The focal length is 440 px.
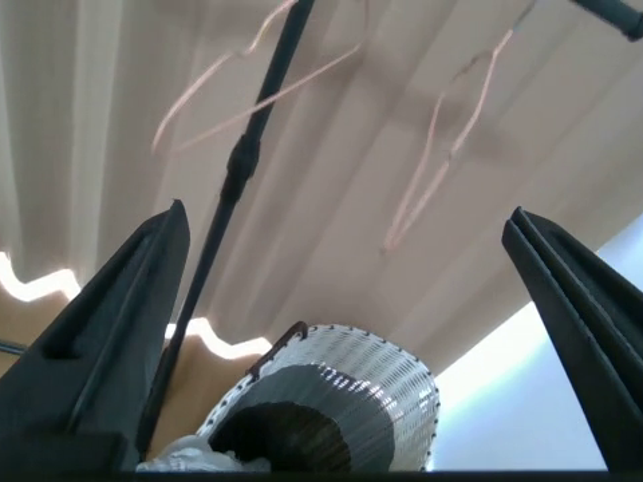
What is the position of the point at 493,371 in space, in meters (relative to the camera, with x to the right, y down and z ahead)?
(0.409, 0.309, 1.020)

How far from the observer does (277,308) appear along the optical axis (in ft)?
3.967

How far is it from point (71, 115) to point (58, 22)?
6.68 inches

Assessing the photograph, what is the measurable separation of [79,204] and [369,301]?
73.2 cm

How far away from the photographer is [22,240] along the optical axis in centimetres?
101.5

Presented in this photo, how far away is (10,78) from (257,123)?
19.18 inches

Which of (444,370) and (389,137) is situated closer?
(389,137)

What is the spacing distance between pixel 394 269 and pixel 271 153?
437mm

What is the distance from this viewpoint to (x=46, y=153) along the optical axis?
2.759 feet

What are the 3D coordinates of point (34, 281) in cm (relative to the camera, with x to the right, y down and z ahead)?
(-71.3, 10.2, 106.5)

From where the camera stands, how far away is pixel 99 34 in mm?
678

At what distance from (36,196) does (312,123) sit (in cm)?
62.5

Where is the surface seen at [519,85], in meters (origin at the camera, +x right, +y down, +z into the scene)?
(0.339, -0.267, 0.737)

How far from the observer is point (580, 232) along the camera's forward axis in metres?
0.905

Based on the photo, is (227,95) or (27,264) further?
(27,264)

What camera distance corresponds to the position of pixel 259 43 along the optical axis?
2.244ft

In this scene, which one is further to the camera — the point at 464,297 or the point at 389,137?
the point at 464,297

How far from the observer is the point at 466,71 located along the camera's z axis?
28.29 inches

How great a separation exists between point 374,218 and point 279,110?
32.2 centimetres

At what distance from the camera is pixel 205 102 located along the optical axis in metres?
0.761

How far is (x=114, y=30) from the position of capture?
2.208 ft
